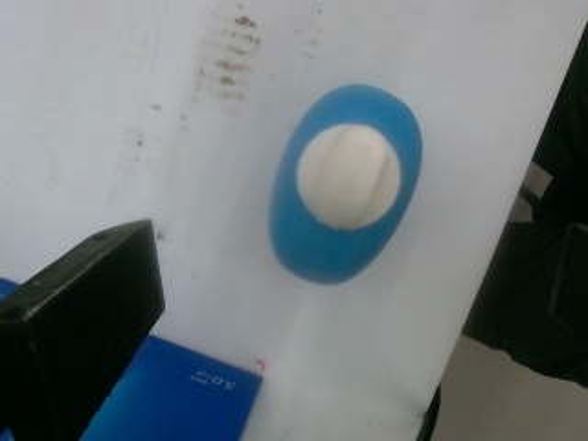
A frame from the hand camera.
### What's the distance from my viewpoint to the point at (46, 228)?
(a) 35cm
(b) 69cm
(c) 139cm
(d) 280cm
a

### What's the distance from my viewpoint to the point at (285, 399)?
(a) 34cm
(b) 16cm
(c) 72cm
a

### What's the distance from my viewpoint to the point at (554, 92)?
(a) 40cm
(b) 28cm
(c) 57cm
b

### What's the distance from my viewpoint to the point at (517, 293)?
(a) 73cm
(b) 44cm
b

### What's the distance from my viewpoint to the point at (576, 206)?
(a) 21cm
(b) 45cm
b

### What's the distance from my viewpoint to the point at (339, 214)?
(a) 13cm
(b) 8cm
a

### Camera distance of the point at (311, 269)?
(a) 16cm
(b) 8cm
a

